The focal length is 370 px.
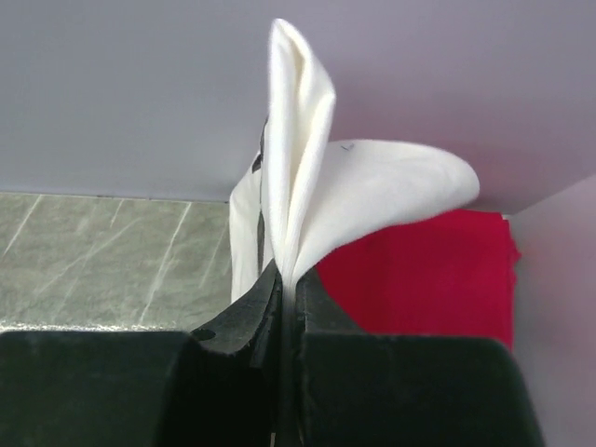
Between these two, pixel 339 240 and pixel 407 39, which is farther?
pixel 407 39

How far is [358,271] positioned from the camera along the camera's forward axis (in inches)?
13.69

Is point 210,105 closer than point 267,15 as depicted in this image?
No

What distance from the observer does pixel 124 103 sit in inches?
9.04

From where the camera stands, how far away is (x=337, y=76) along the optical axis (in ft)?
0.670

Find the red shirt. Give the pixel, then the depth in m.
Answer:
[438,270], 0.358 m

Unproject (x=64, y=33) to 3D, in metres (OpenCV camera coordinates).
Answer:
(-0.116, -0.091, 0.175)

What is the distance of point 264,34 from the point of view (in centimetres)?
17.6

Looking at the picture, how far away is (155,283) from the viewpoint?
1.174ft

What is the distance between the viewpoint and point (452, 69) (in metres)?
0.196

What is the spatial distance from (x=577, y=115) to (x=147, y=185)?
0.355 metres

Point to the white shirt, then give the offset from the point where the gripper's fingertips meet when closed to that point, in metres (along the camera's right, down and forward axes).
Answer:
[307, 186], offset (0.006, -0.030, -0.023)

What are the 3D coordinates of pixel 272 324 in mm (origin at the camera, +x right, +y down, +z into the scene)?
(-8, 24, 85)

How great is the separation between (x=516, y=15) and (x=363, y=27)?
0.068 m

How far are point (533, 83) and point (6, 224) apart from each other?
46.0 centimetres

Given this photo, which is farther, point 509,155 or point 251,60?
point 509,155

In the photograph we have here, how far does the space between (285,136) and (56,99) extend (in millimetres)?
182

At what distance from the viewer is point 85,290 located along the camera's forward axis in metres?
0.350

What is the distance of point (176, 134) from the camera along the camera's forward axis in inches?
10.40
